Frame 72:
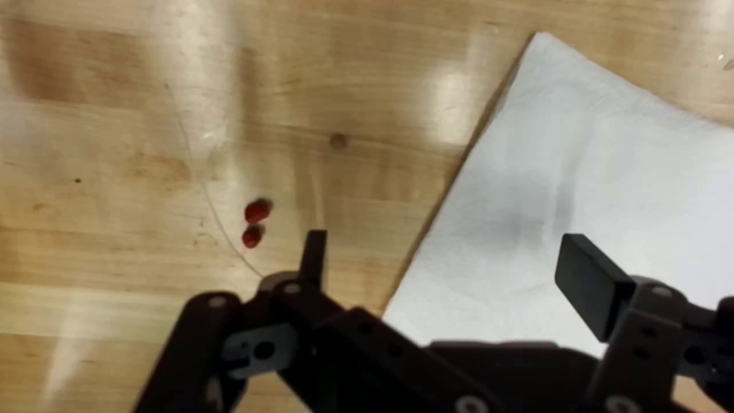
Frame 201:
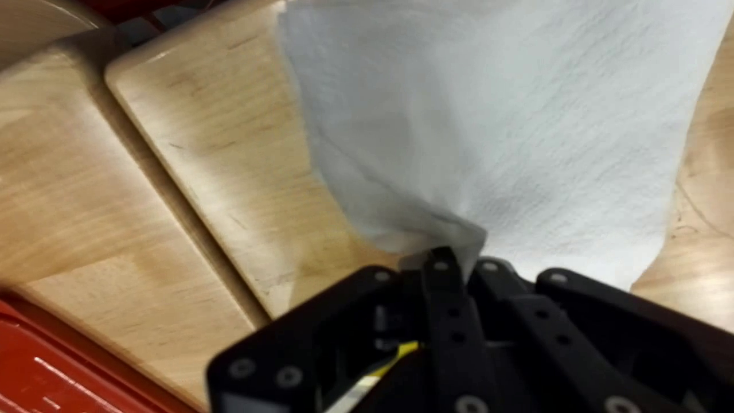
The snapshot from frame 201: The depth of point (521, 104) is 15 cm.
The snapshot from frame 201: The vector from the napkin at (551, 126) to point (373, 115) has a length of 6 cm.
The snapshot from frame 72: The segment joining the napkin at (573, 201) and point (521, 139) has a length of 4 cm.
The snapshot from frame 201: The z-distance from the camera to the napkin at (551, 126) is 15 cm.
